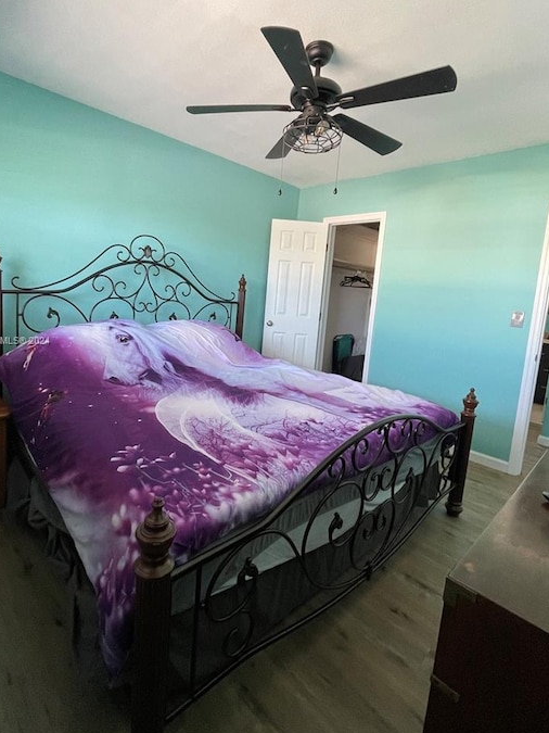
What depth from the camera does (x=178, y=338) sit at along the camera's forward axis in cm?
271

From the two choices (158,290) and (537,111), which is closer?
(537,111)

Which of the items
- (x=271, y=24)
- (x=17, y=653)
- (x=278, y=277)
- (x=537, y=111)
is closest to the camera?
(x=17, y=653)

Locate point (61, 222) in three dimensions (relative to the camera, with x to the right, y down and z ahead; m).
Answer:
(-1.60, -1.09, 2.54)

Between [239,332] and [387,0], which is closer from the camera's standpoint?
[387,0]

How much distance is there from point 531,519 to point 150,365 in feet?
6.57

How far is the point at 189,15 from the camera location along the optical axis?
161 centimetres

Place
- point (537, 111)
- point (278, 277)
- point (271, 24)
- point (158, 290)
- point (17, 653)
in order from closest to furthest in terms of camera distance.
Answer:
1. point (17, 653)
2. point (271, 24)
3. point (537, 111)
4. point (158, 290)
5. point (278, 277)

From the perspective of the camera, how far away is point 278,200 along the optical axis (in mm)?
4074

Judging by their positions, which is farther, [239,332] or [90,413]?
[239,332]

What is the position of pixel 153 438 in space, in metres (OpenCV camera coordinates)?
(-0.49, 0.28, 1.46)

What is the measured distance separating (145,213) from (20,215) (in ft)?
3.09

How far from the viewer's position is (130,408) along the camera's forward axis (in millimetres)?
1709

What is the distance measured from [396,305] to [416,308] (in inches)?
8.2

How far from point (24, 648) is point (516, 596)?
1.59 m

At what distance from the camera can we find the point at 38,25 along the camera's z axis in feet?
5.65

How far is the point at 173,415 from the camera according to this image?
172 centimetres

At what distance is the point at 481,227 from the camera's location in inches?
124

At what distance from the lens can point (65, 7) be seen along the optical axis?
1584mm

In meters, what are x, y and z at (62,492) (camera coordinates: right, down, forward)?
(-0.75, 0.43, 1.26)

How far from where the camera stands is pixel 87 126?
2.53 metres

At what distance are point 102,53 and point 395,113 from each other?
1900 millimetres

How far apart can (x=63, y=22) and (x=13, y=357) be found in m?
1.86
